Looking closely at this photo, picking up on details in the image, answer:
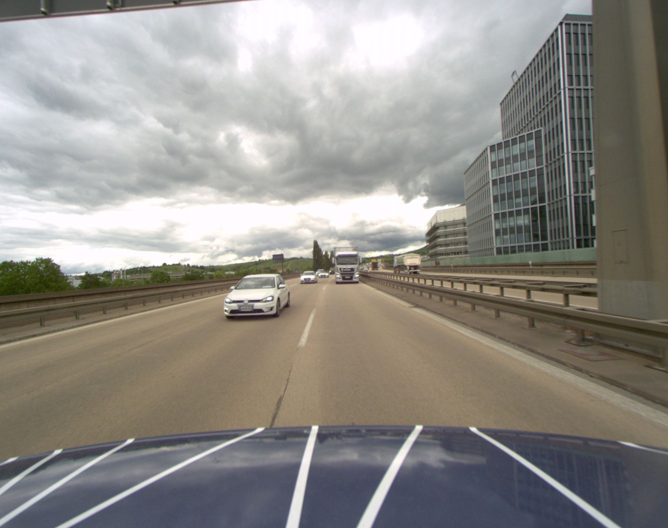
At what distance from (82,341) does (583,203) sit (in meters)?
80.2

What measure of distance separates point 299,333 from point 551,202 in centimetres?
8059

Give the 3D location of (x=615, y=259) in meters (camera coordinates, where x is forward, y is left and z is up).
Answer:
(4.92, -4.21, 0.05)

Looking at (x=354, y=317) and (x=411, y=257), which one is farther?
(x=411, y=257)

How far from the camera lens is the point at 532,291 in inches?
333

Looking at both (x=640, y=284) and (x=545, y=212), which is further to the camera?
(x=545, y=212)

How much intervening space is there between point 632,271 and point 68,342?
470 inches

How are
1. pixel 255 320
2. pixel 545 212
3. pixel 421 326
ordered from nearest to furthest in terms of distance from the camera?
pixel 421 326 < pixel 255 320 < pixel 545 212

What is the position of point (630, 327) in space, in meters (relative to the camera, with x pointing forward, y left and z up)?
(4.70, -4.24, -0.93)

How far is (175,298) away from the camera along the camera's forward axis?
62.6 ft

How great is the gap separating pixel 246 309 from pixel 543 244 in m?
80.7

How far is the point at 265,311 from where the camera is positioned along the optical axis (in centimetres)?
942

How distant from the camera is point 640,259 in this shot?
4565 millimetres

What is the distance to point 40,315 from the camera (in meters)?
8.64

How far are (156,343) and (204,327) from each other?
2072 mm

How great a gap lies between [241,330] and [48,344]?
15.9 feet

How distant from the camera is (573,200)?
63.7 m

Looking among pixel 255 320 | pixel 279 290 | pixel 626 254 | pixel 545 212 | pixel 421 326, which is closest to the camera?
pixel 626 254

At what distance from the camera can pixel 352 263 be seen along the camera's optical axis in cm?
3271

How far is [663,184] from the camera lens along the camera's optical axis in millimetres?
4445

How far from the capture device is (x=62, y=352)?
6529 millimetres

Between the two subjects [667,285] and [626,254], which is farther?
[626,254]

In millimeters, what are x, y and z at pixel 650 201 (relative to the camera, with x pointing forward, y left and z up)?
(4439, -4225, 831)
